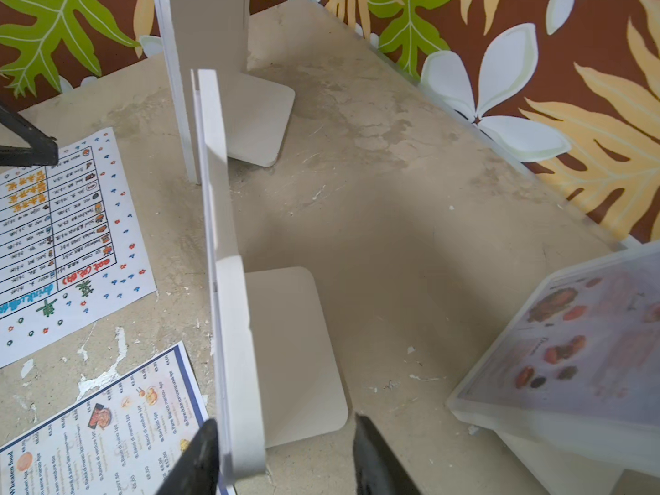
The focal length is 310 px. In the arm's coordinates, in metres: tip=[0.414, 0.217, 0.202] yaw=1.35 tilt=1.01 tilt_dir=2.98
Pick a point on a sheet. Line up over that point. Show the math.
Sheet: pixel (59, 263)
Where the gripper would land: (286, 434)
Gap right in the image ≈ -0.292 m
Gap up in the image ≈ 0.179 m
Image right, in the arm's axes = (cos(yaw), sin(yaw)) = (cos(1.35), sin(1.35)) = (0.219, 0.976)
Image up, in the arm's axes = (-sin(yaw), cos(yaw)) = (-0.976, 0.219)
Move = gap right * image right + gap up * image up = -0.292 * (0.219, 0.976) + 0.179 * (-0.976, 0.219) = (-0.239, -0.246) m
Target = tip + move = (0.414, 0.217) + (-0.239, -0.246) = (0.175, -0.029) m
Distance to move = sqrt((-0.239)^2 + (-0.246)^2) = 0.343 m
Already lined up (within 0.02 m)? 0.343 >= 0.02, so no
